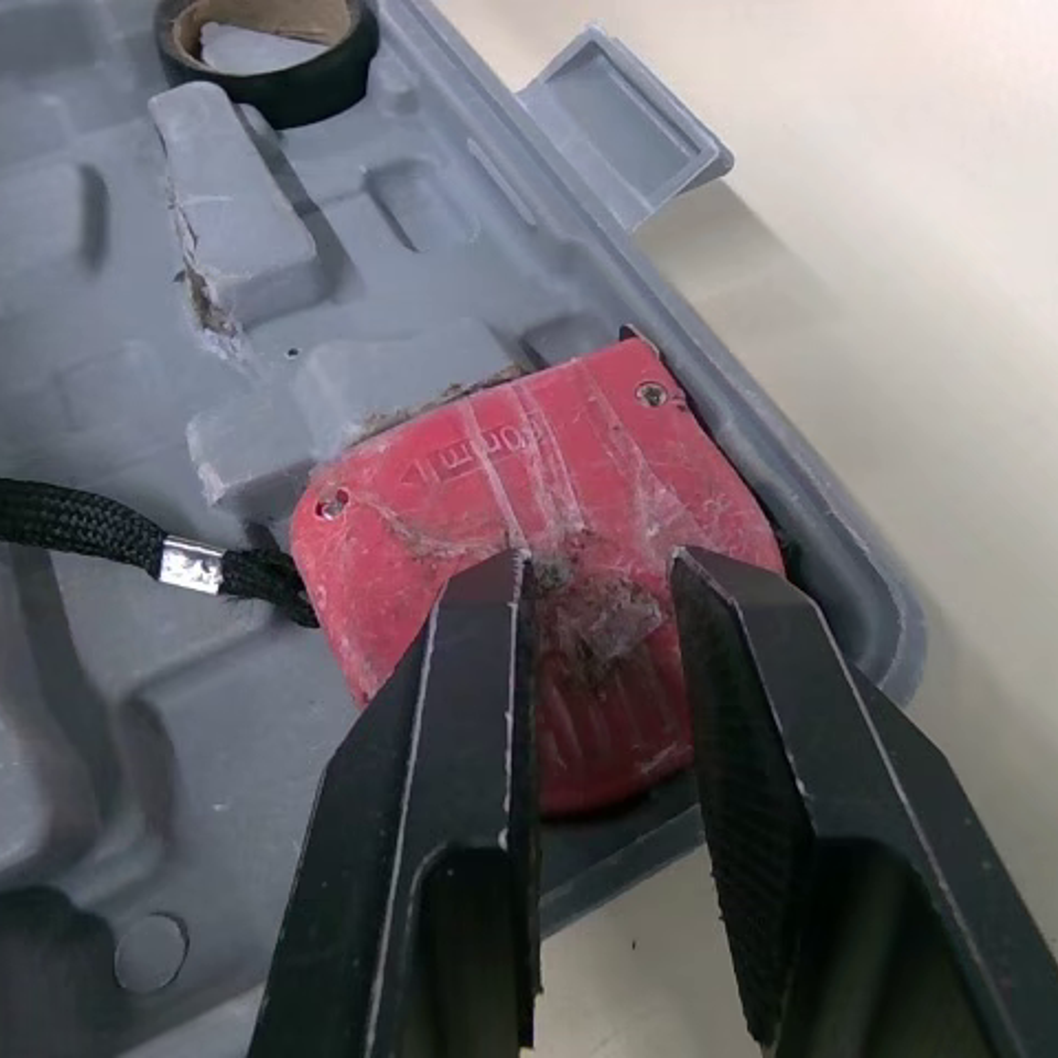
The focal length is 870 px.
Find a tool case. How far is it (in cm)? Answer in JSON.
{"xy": [69, 750], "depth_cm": 10.1}
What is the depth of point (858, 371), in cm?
13.5
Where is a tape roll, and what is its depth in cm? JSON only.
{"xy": [314, 89], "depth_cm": 15.4}
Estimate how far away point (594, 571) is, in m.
0.103
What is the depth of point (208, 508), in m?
0.121
